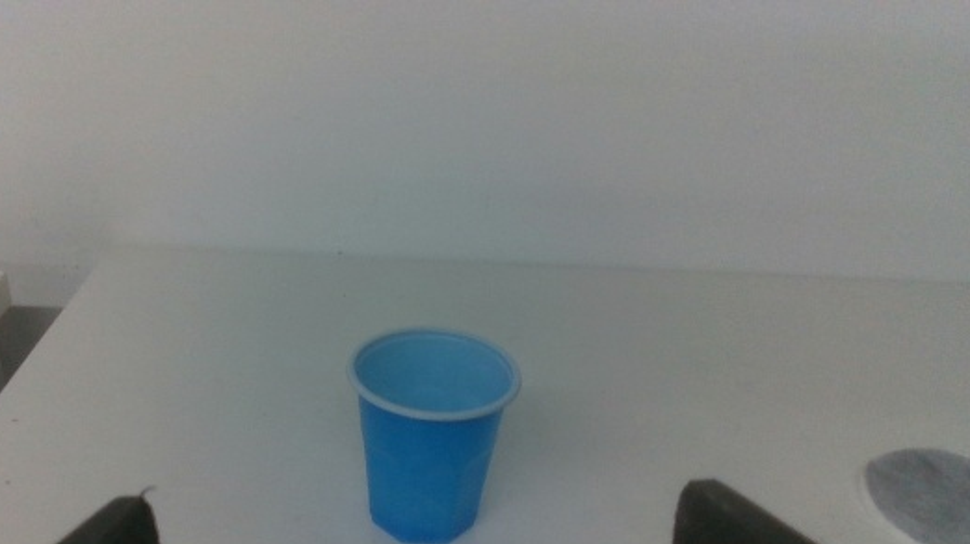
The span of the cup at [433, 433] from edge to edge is 0.057 m.
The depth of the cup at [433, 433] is 0.326 m.
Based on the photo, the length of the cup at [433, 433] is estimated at 0.093 m.
